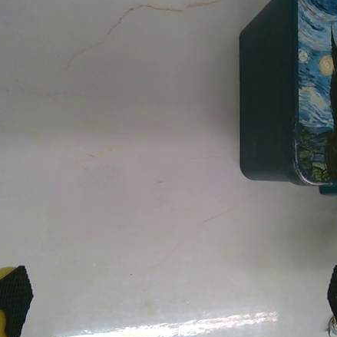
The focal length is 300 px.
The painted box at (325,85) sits 6 in from the gripper's fingertips.
